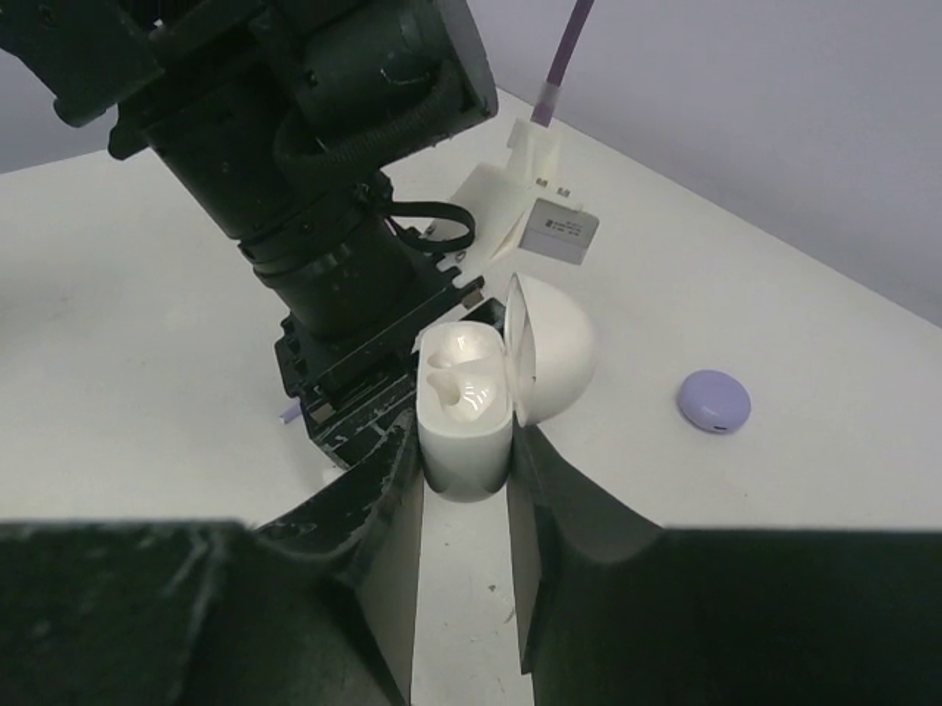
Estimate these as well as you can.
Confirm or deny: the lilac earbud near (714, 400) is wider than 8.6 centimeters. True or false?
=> false
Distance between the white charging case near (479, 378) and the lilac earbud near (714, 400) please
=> 32.0 centimeters
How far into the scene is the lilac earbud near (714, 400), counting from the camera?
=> 39.7 centimeters
